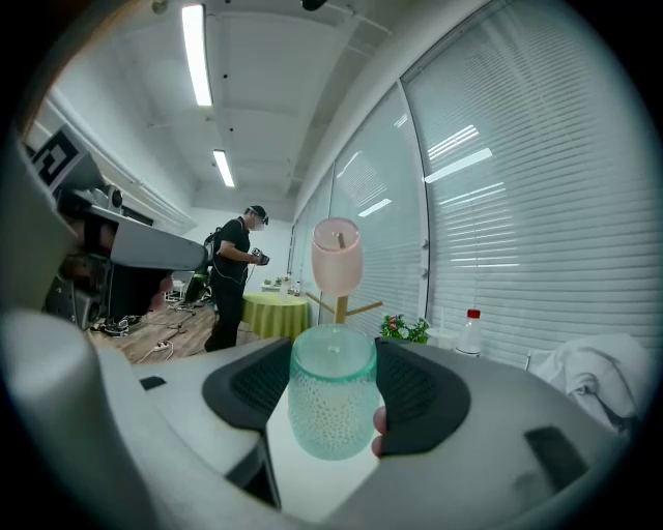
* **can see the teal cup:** Yes.
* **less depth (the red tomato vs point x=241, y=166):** No red tomato visible.
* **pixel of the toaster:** Not in view.
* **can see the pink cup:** Yes.
